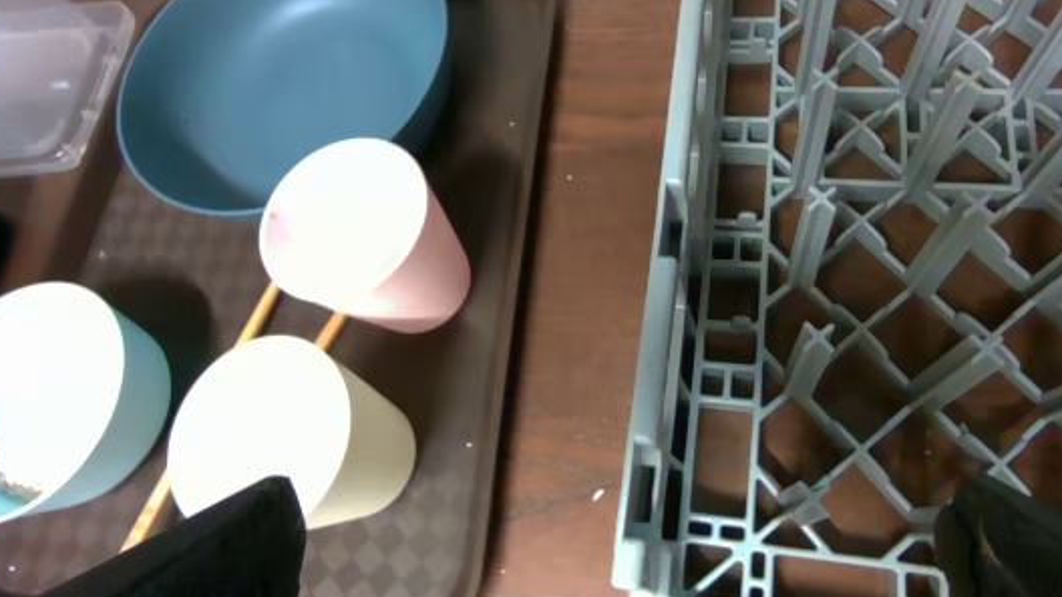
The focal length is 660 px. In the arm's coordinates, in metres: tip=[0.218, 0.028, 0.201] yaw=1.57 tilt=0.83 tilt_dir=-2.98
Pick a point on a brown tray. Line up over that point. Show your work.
Brown tray: pixel (171, 262)
Spot straight below the gripper: (692, 551)
Gap right in the image ≈ -0.304 m
Gap up in the image ≈ 0.158 m
Image right, in the arm's axes = (cos(yaw), sin(yaw)) = (cos(1.57), sin(1.57)) = (0.001, 1.000)
Image up, in the arm's axes = (-sin(yaw), cos(yaw)) = (-1.000, 0.001)
Move = gap right · image right + gap up · image up = -0.304 · (0.001, 1.000) + 0.158 · (-1.000, 0.001) = (-0.158, -0.304) m
Target = tip + move = (0.218, 0.028) + (-0.158, -0.304) = (0.060, -0.276) m
Length of the move = √((-0.158)² + (-0.304)²) = 0.343 m
Lined up before moving (within 0.02 m)? 0.343 ≥ 0.02, so no
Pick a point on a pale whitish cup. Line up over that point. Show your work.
Pale whitish cup: pixel (284, 417)
Spot straight below the gripper: (692, 551)
Gap right in the image ≈ -0.150 m
Gap up in the image ≈ 0.046 m
Image right, in the arm's axes = (cos(yaw), sin(yaw)) = (cos(1.57), sin(1.57)) = (0.001, 1.000)
Image up, in the arm's axes = (-sin(yaw), cos(yaw)) = (-1.000, 0.001)
Move = gap right · image right + gap up · image up = -0.150 · (0.001, 1.000) + 0.046 · (-1.000, 0.001) = (-0.046, -0.150) m
Target = tip + move = (0.218, 0.028) + (-0.046, -0.150) = (0.172, -0.122) m
Length of the move = √((-0.046)² + (-0.150)²) = 0.157 m
Lined up before moving (within 0.02 m)? 0.157 ≥ 0.02, so no
